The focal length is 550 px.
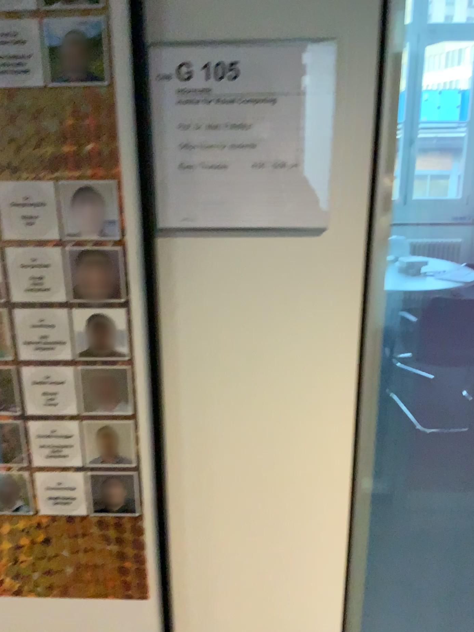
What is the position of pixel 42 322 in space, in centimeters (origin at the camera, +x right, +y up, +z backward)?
(-25, -1, -71)

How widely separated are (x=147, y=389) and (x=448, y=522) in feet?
7.16

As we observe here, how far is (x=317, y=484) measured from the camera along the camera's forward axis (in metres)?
0.80

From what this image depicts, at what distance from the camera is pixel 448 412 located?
136 inches

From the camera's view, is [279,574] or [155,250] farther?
[279,574]

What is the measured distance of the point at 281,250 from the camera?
0.70m

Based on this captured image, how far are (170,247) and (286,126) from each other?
205 millimetres

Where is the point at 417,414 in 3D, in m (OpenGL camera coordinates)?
(1.12, -0.61, -3.43)

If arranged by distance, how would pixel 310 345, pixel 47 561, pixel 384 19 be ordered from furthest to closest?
1. pixel 47 561
2. pixel 310 345
3. pixel 384 19

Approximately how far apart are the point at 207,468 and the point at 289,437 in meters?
0.13

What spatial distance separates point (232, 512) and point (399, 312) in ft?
9.40

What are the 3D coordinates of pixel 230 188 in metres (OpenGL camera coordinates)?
(-0.01, 0.16, -0.67)

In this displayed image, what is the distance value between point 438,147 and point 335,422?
66.0 inches

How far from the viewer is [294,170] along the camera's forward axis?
0.66 metres

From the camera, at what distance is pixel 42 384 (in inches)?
29.1

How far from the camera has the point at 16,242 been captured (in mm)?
686

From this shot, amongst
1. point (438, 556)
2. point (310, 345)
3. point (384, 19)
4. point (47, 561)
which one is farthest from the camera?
point (438, 556)

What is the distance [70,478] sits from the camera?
2.57 ft

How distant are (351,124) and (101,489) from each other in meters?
0.59

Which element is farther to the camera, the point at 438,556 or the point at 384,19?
the point at 438,556

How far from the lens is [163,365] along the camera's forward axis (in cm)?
75

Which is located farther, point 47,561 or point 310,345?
point 47,561

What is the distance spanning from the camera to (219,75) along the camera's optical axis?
633 millimetres
